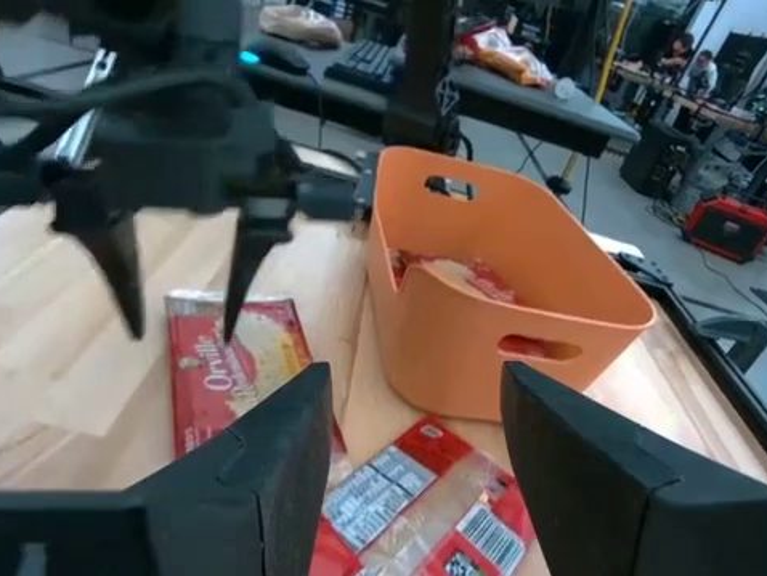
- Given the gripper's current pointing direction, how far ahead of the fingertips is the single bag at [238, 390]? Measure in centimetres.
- Approx. 21.8 centimetres.
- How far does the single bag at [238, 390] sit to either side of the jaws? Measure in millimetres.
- It comes to 105 millimetres to the left.
